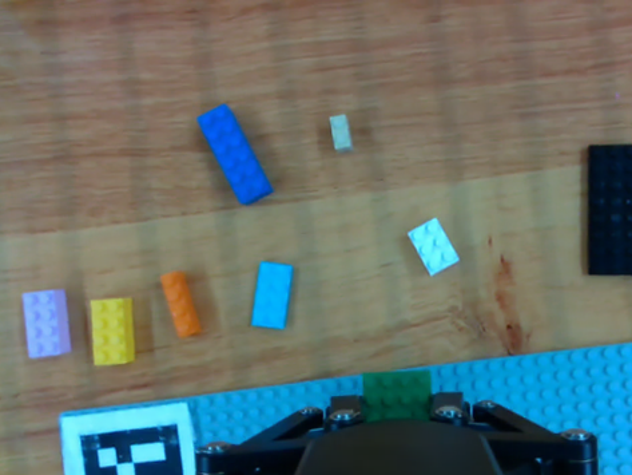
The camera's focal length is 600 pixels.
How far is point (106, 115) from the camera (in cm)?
29.8
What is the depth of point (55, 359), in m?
0.296
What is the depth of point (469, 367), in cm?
28.8
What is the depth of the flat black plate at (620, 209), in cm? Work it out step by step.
Physical size: about 6.1 cm
Opposite edges: (621, 145), (621, 274)
Size in pixels = 274 - 145 = 129 px
Distance from the camera = focal length * physical size / size in pixels = 600 * 6.1 / 129 = 28.4 cm
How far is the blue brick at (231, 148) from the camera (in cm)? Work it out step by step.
Physical size: about 4.8 cm
Opposite edges: (211, 110), (258, 199)
Size in pixels = sqrt((258 - 211)^2 + (199 - 110)^2) = 101 px
Distance from the camera = focal length * physical size / size in pixels = 600 * 4.8 / 101 = 28.5 cm
